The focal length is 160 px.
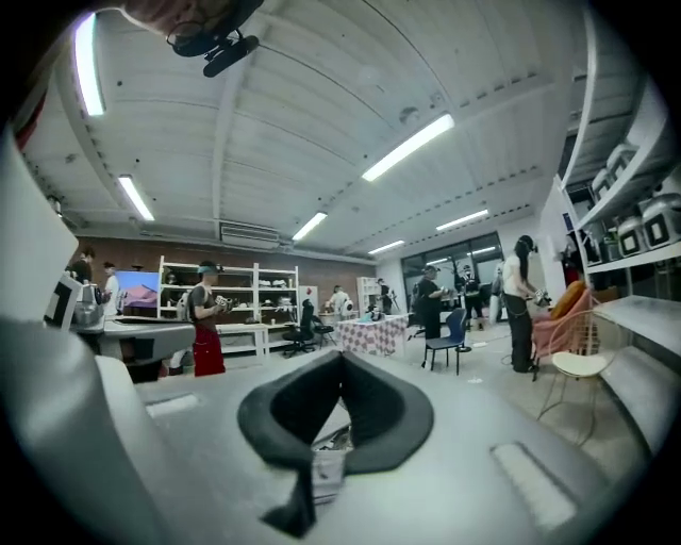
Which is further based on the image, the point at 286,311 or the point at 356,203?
the point at 286,311

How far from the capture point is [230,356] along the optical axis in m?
2.735

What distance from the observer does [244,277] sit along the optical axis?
3674mm

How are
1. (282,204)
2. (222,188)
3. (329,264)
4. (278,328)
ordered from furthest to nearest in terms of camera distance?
(329,264) → (278,328) → (282,204) → (222,188)

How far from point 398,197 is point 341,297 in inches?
115.73

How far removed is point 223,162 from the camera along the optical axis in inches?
65.22

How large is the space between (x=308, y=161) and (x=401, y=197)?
191.7 centimetres

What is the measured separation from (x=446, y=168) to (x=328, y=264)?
4.293m

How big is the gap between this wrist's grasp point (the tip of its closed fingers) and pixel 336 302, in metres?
4.409

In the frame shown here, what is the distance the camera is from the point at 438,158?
6.145 feet

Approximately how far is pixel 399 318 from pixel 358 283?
13.272 feet

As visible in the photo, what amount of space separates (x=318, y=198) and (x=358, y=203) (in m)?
0.808

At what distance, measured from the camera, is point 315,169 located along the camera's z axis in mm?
2127

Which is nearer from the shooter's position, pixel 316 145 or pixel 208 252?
pixel 316 145

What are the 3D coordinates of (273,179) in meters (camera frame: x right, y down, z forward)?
(-1.084, -1.452, 2.204)

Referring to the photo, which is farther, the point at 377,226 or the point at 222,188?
the point at 377,226

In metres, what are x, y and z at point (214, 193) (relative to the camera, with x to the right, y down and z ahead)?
(-1.997, -1.218, 1.944)

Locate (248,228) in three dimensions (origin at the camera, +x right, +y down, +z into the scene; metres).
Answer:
(-2.145, -0.980, 3.265)

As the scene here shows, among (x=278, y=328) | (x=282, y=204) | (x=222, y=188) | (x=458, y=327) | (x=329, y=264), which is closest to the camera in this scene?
(x=458, y=327)

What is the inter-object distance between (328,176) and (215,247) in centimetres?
323.8

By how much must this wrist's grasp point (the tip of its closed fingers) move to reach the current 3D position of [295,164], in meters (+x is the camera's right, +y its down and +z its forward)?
(-0.671, -1.581, 1.879)

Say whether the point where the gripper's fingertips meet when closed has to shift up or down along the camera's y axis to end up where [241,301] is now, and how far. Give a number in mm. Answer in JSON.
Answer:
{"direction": "down", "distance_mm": 664}

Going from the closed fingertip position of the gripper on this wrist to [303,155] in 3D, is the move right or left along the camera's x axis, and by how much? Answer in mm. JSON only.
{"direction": "left", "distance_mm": 521}

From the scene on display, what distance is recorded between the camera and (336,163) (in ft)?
6.713

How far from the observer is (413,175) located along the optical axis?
2.292 m

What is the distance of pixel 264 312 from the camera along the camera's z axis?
3473 mm

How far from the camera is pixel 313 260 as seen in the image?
16.817 ft
